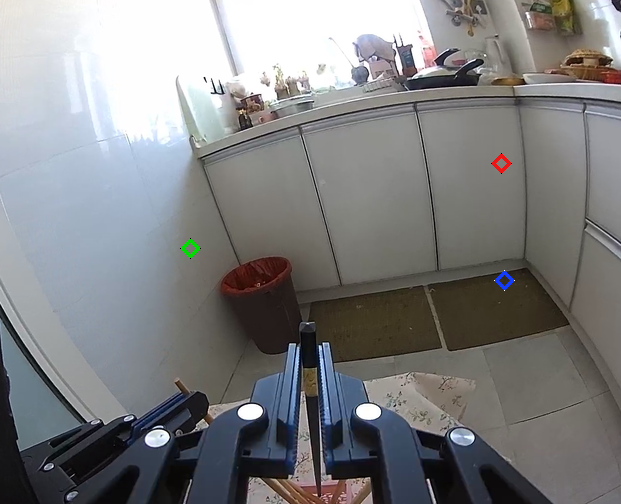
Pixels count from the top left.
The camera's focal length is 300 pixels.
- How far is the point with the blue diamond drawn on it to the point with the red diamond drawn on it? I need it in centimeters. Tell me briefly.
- Best guess: 49.2 cm.
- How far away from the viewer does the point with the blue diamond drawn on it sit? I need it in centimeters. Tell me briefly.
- I'd say 107.7 cm.
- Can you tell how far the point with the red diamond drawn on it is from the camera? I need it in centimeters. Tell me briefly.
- The point with the red diamond drawn on it sits about 90.0 cm away.
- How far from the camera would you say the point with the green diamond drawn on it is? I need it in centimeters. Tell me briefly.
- Depth: 94.4 cm.
